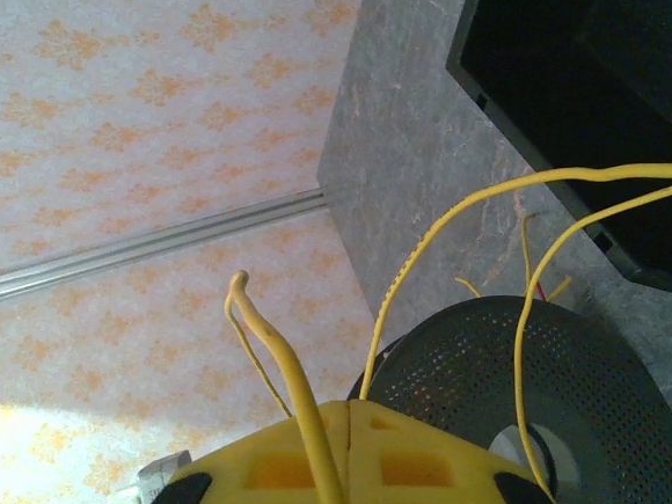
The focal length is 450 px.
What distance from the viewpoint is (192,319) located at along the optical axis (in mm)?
783

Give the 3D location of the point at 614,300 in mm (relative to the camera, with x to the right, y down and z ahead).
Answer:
(174, 30, 275)

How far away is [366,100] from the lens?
0.527 meters

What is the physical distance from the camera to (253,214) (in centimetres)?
83.7

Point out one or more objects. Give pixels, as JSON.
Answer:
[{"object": "yellow cable", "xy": [294, 384]}]

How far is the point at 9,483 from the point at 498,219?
0.765 metres

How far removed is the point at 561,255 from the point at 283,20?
354 millimetres

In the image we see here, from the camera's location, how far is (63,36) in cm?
39.7

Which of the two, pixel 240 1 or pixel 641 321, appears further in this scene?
pixel 240 1

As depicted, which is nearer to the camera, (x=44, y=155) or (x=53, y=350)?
(x=44, y=155)

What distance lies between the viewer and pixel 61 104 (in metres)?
0.467

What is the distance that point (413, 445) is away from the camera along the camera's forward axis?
7.2 cm

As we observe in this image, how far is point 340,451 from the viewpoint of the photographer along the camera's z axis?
70 millimetres

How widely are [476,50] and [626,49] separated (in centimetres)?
7.5

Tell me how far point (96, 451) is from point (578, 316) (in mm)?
715

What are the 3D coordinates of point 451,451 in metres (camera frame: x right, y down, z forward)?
(0.018, 0.031, 0.070)

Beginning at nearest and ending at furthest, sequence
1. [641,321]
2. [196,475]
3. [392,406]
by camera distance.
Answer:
[196,475] → [392,406] → [641,321]

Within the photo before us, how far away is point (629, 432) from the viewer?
250mm
